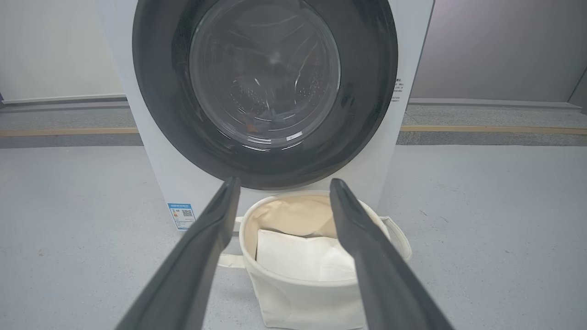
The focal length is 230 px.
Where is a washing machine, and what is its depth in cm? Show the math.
Pixel: (268, 81)
Opposite edges: (133, 115), (403, 115)
Span in pixels = 403 − 133 = 270 px
Real span ≈ 58.8 cm
Distance = focal length × real span / span in pixels = 230 × 58.8 / 270 = 50.1 cm
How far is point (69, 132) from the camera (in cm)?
127.2
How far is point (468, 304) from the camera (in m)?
0.528
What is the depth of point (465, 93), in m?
1.298
